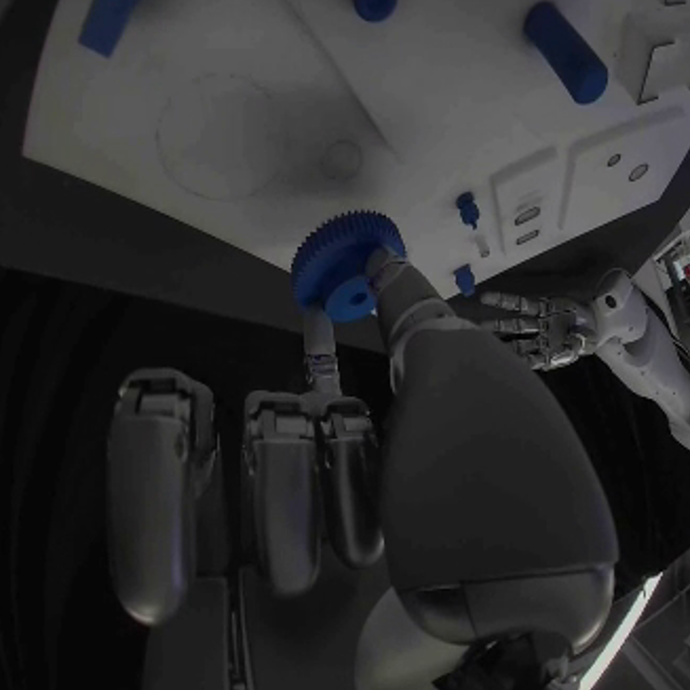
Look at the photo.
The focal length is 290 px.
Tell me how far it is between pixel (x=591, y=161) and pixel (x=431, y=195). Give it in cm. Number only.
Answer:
13.2
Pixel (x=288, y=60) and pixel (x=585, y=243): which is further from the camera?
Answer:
pixel (x=585, y=243)
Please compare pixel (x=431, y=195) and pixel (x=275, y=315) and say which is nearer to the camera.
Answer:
pixel (x=431, y=195)
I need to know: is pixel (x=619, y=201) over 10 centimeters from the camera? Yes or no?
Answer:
yes
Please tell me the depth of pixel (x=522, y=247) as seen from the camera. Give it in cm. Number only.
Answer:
25.7
